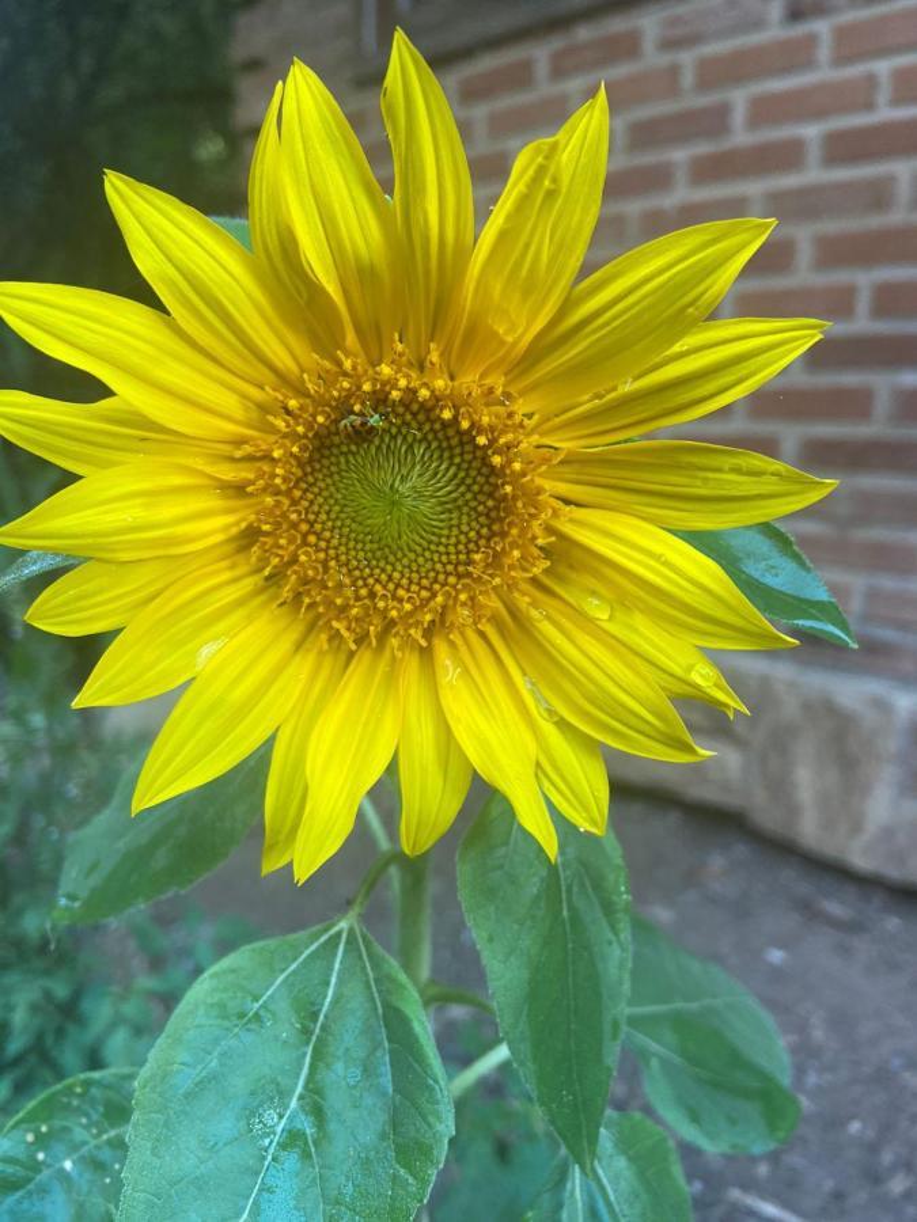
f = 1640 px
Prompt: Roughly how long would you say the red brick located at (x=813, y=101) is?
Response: about 0.18 m

